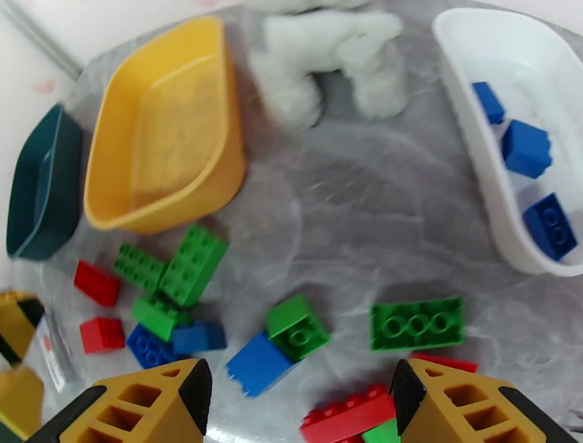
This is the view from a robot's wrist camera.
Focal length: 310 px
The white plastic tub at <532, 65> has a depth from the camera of 9 inches.
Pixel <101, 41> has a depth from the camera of 17 inches.
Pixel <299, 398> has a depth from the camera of 8 inches.
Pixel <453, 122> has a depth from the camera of 9 inches.
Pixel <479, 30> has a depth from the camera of 8 inches.
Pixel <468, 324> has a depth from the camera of 7 inches.
